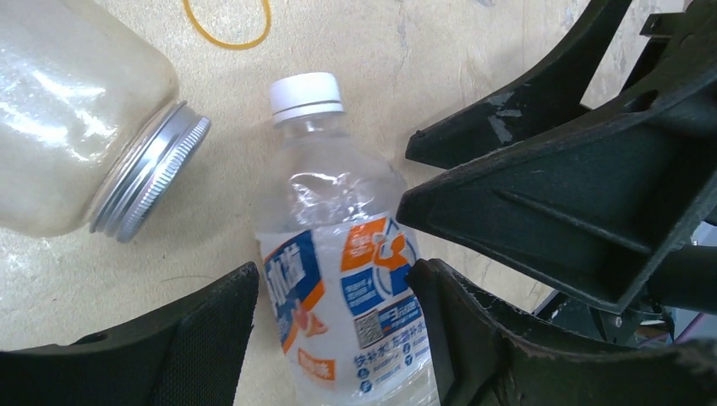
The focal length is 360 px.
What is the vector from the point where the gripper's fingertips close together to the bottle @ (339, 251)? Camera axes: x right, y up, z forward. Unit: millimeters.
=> -1, 8, -15
